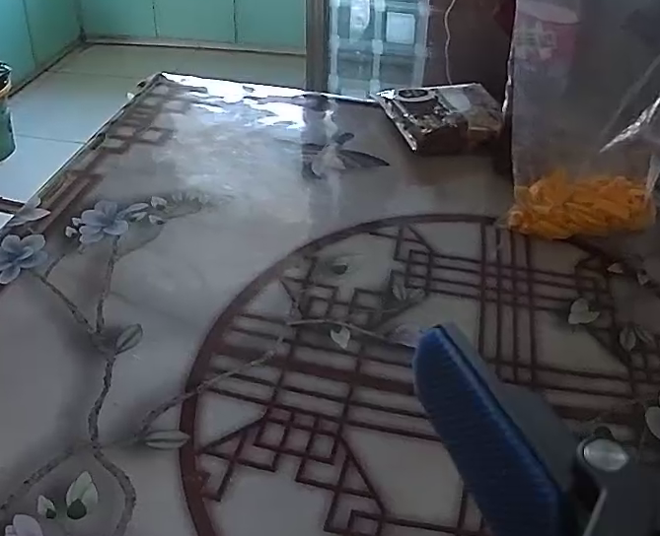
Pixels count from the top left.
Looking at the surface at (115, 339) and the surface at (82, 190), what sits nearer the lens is the surface at (115, 339).
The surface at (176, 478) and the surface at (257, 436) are 0.059 meters apart.
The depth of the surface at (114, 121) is 0.666 meters.
